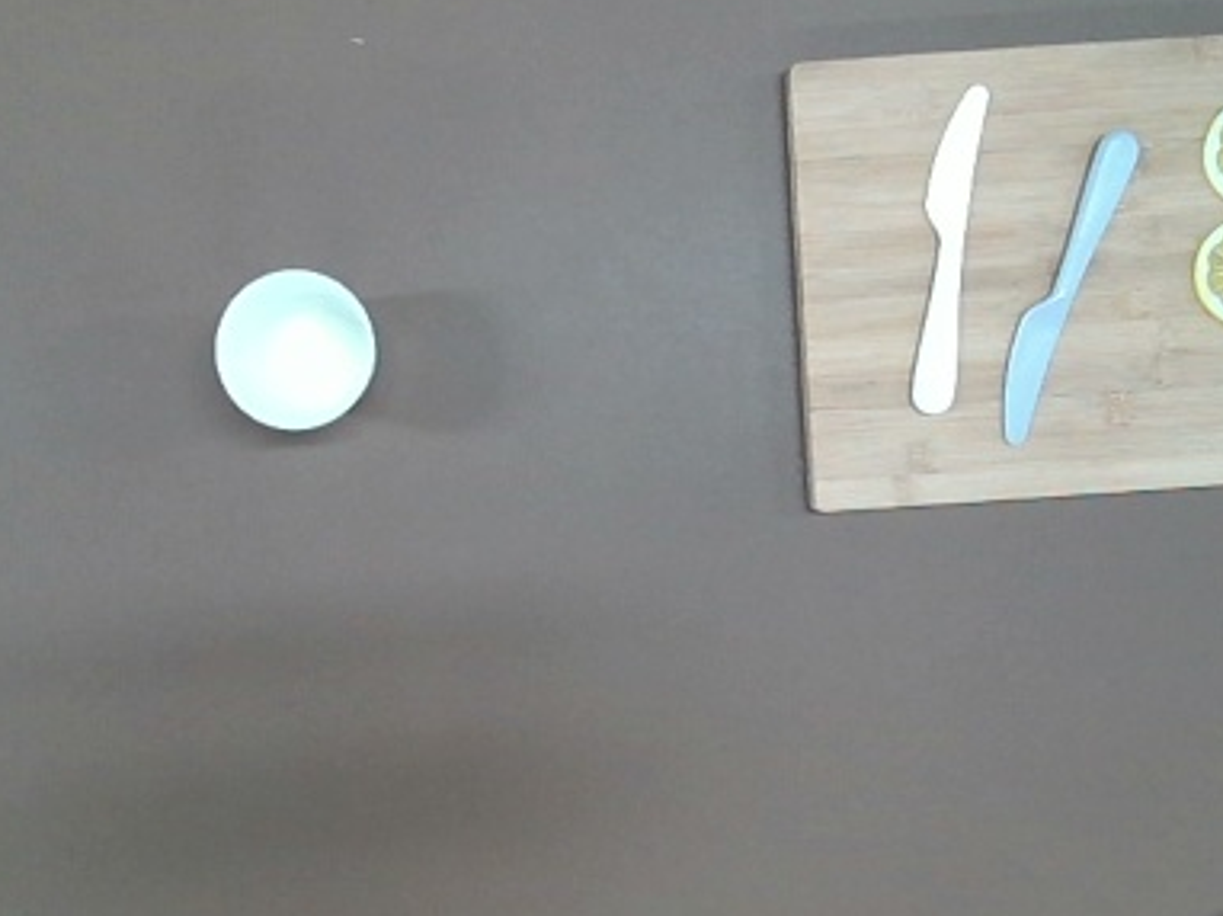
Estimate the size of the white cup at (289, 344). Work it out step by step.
Actual size ≈ 7.7 cm
Edges: (238, 293), (351, 406)
Size in pixels = √((351 − 238)² + (406 − 293)²) = 160 px
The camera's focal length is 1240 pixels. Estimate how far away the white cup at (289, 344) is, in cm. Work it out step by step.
Depth = focal length × actual size ÷ size in pixels = 1240 × 7.7 ÷ 160 = 59.7 cm
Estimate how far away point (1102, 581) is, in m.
0.68
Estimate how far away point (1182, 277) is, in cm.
65.6
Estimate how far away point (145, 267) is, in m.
0.67
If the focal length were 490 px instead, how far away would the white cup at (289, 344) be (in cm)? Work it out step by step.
Depth = focal length × actual size ÷ size in pixels = 490 × 7.7 ÷ 160 = 23.6 cm
